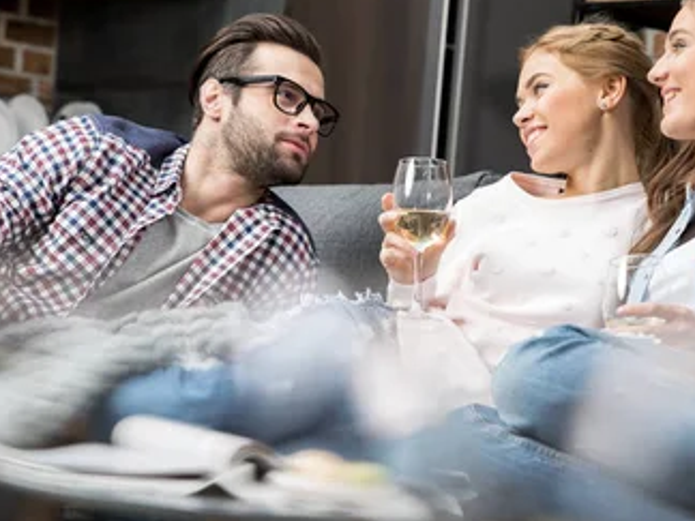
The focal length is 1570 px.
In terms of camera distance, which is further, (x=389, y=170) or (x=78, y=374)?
(x=389, y=170)

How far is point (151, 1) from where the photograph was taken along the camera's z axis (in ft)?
12.2

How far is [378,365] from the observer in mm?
268

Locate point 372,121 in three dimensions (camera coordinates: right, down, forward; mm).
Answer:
(53, -300, 3386)

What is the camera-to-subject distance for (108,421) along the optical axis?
23cm

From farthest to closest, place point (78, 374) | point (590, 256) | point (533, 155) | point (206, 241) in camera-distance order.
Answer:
1. point (533, 155)
2. point (590, 256)
3. point (206, 241)
4. point (78, 374)

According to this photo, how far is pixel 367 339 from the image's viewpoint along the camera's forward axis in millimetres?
271

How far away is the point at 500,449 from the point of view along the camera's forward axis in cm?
27

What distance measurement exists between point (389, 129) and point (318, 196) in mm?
1456

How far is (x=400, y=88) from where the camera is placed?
133 inches

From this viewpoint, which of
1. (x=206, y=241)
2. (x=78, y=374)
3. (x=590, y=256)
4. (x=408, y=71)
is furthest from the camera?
(x=408, y=71)

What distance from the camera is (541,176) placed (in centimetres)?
165

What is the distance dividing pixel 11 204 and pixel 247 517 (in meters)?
0.93

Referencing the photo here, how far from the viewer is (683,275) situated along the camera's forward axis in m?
1.11

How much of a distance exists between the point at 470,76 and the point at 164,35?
762 millimetres

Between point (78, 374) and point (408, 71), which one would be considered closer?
point (78, 374)

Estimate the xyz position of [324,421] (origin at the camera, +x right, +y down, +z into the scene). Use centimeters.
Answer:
(0, 3, 25)

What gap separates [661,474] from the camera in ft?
0.81

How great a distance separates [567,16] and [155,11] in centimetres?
96

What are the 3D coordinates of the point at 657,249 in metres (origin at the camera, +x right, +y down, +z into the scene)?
(0.25, -0.01, 1.24)

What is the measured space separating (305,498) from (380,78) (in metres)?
3.18

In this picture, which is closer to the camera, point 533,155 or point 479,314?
point 479,314

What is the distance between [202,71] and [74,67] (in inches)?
115
